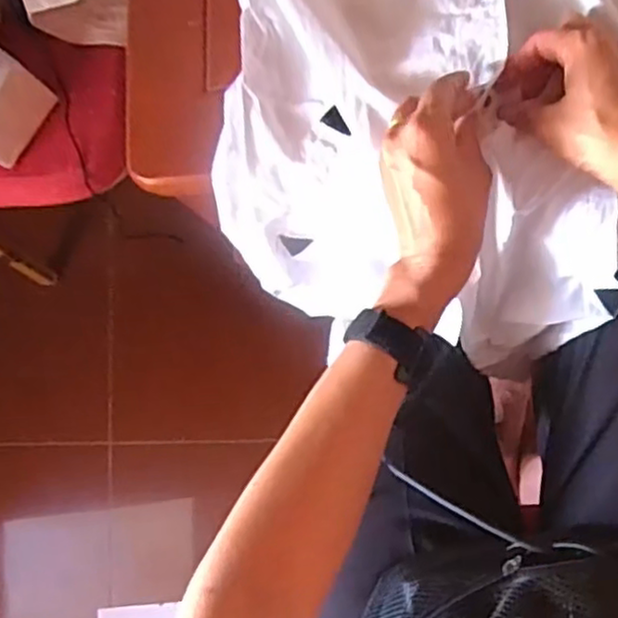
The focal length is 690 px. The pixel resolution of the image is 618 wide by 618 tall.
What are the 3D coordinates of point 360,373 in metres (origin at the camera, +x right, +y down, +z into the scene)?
(0.033, 0.040, 0.411)

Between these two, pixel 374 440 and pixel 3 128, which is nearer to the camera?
pixel 374 440

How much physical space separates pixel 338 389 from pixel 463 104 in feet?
0.701

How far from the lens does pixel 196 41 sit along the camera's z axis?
2.026 feet

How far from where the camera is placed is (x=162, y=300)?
126.2 centimetres

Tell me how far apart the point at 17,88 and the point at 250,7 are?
0.307m

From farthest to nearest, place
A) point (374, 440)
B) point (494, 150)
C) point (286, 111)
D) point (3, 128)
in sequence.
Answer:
point (3, 128), point (286, 111), point (494, 150), point (374, 440)

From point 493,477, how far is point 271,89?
35.2cm

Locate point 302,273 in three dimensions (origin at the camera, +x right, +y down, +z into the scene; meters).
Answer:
(-0.001, -0.028, 0.659)

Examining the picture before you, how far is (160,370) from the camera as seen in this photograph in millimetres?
1261

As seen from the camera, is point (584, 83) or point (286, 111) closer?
point (584, 83)

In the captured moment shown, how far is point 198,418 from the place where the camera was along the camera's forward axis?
1289 mm

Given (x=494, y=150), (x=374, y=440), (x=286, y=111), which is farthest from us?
(x=286, y=111)

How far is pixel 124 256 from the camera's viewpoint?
1227mm

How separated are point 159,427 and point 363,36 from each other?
2.860ft

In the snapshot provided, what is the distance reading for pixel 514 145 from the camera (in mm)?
503

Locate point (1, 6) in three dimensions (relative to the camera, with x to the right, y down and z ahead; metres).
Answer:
(-0.310, -0.302, 0.856)

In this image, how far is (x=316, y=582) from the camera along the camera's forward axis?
1.218 feet

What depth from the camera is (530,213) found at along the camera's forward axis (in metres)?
0.532

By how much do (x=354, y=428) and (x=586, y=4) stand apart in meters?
0.334

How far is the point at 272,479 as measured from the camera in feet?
1.245

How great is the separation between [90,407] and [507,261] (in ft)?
4.220
